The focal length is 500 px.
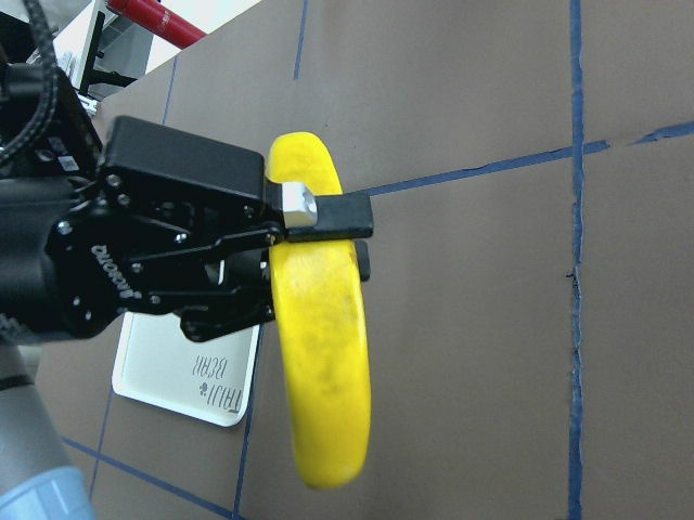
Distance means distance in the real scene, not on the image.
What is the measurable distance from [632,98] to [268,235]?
14.42 inches

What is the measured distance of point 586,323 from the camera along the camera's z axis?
0.402 meters

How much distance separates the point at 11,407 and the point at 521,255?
1.284 feet

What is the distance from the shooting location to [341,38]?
697 mm

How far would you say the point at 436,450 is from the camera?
0.461 m

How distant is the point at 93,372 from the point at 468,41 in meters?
0.878

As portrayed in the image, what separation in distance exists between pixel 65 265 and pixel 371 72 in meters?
0.521

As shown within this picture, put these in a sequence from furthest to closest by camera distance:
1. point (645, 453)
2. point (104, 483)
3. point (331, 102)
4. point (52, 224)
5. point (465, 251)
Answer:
point (104, 483) > point (331, 102) > point (465, 251) > point (645, 453) > point (52, 224)

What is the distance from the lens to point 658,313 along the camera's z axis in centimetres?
37.0

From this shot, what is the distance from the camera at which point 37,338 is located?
207 mm

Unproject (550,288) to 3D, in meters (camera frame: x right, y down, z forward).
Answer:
(0.172, 0.026, 0.427)

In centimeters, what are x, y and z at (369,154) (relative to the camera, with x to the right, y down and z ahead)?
(2.5, -12.7, 60.9)

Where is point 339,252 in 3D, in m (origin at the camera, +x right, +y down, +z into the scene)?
(-0.003, -0.002, 0.208)

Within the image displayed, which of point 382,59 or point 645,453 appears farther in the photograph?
point 382,59

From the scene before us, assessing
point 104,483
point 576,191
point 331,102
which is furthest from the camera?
point 104,483

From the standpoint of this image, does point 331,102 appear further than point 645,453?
Yes

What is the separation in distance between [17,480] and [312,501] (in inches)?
13.75

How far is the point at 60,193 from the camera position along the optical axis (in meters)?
0.205

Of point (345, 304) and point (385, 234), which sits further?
point (385, 234)

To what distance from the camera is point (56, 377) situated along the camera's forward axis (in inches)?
42.53

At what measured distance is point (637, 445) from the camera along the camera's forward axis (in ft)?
1.179

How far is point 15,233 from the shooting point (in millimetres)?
197

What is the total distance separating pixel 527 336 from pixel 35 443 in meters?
0.362
